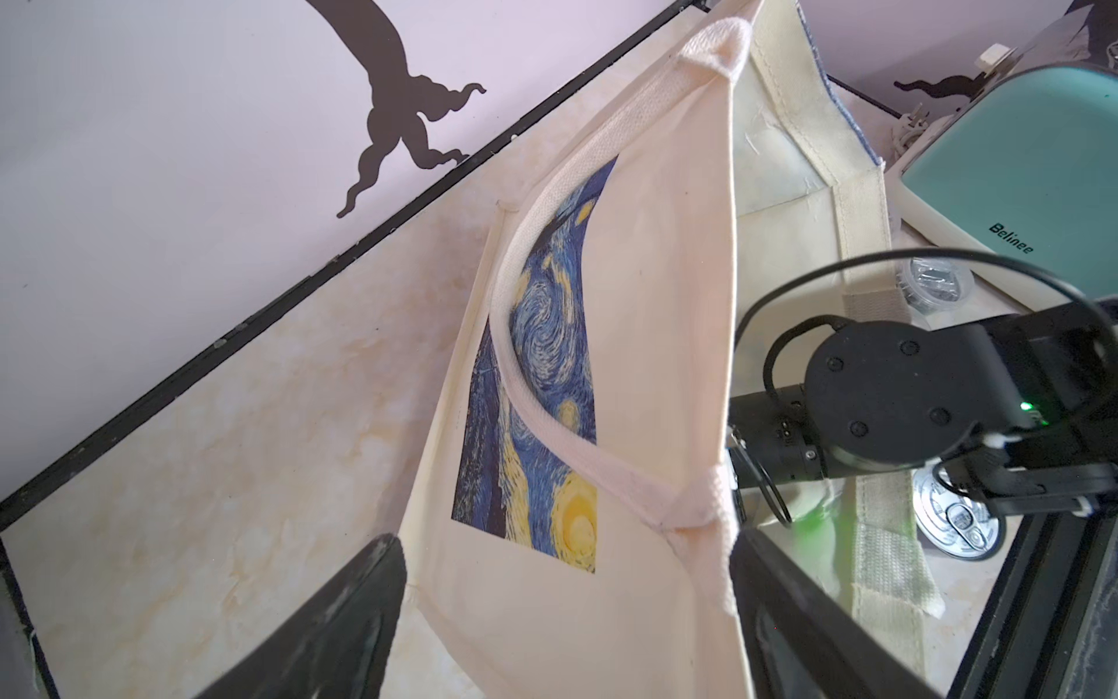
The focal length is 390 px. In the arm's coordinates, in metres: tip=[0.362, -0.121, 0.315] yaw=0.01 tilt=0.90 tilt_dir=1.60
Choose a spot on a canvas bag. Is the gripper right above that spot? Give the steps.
Canvas bag: pixel (611, 377)
Spot straight below the gripper: (568, 543)
Gap right in the picture: about 0.021 m
Gap up in the picture: about 0.066 m
Picture right, in the arm's axes = (cos(yaw), sin(yaw)) = (cos(0.01), sin(0.01)) = (1.000, 0.010)
Picture up, in the arm's axes = (-sin(yaw), cos(yaw)) = (-0.010, 1.000)
Move = gap right * picture right + gap up * picture up = 0.021 * (1.000, 0.010) + 0.066 * (-0.010, 1.000) = (0.020, 0.066) m
Target = tip + move = (0.362, -0.121) + (0.020, 0.066) = (0.382, -0.055) m
Length of the move = sqrt(0.020^2 + 0.066^2) = 0.069 m
Lined up (within 0.02 m)? 0.069 >= 0.02, so no
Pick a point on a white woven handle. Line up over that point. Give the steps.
White woven handle: pixel (712, 56)
Spot straight below the gripper: (568, 543)
Gap right in the picture: about 0.064 m
Gap up in the picture: about 0.172 m
Picture right, in the arm's axes = (cos(yaw), sin(yaw)) = (cos(0.01), sin(0.01)) = (1.000, 0.010)
Picture up, in the arm's axes = (-sin(yaw), cos(yaw)) = (-0.010, 1.000)
Move = gap right * picture right + gap up * picture up = 0.064 * (1.000, 0.010) + 0.172 * (-0.010, 1.000) = (0.062, 0.173) m
Target = tip + move = (0.362, -0.121) + (0.062, 0.173) = (0.424, 0.052) m
Length of the move = sqrt(0.062^2 + 0.173^2) = 0.184 m
Lined up already (within 0.02 m)? 0.184 >= 0.02, so no
